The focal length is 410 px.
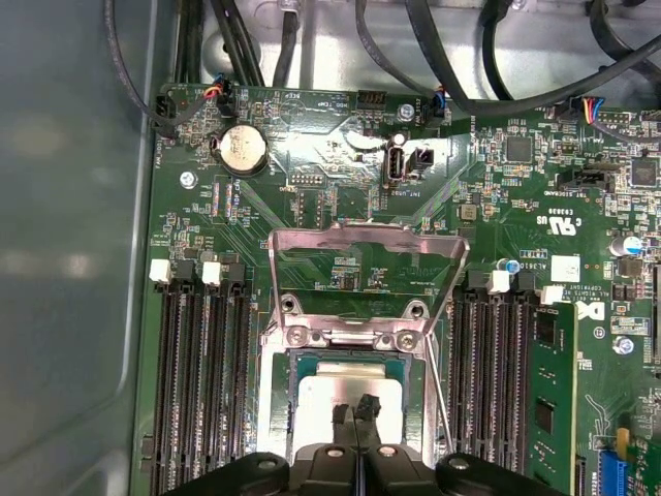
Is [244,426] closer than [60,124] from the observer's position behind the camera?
No

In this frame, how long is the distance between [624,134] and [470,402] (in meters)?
0.140

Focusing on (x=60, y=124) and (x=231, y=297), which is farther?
(x=231, y=297)

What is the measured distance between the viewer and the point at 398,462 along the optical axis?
0.095 m

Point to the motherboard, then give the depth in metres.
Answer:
(309, 190), 0.181 metres

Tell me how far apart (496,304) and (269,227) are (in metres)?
0.103

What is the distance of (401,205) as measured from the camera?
0.182 m

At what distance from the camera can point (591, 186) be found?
0.599 ft

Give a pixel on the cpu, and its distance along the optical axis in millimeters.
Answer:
(327, 384), 168 millimeters

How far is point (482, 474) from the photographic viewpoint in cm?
8.9

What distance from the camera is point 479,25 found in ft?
0.655

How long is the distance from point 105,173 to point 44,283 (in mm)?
48

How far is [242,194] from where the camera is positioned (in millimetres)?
180

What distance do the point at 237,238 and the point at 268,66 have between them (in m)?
0.088

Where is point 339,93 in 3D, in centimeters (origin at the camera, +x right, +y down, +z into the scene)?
(0.5, -7.2, 18.4)

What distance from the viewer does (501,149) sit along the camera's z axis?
184 millimetres

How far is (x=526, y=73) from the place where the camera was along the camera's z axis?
20.0cm

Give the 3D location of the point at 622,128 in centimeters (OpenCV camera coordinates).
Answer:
(13.5, -5.7, 18.6)
